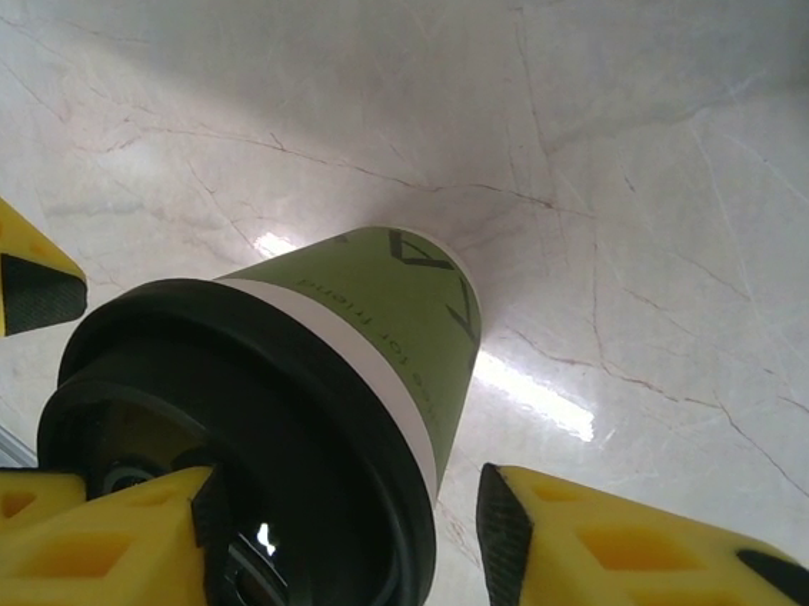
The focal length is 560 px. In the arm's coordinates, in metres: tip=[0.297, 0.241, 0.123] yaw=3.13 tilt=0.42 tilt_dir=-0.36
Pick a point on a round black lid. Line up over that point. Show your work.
Round black lid: at (252, 409)
Where the gripper would land: (354, 495)
Offset right in the image: about -0.016 m
Offset up in the image: about 0.016 m
Image right, in the arm's axes = (cos(yaw), sin(yaw)) = (cos(3.13), sin(3.13)) = (-1.000, 0.012)
Image up, in the arm's axes = (-sin(yaw), cos(yaw)) = (-0.012, -1.000)
Move = offset right * image right + offset up * image up = -0.016 * (-1.000, 0.012) + 0.016 * (-0.012, -1.000) = (0.016, -0.016) m
New position = tip + move = (0.297, 0.241) + (0.016, -0.016) = (0.313, 0.225) m
Distance to move = sqrt(0.016^2 + (-0.016)^2) = 0.023 m
Lined up already (within 0.02 m)? 0.023 >= 0.02, so no
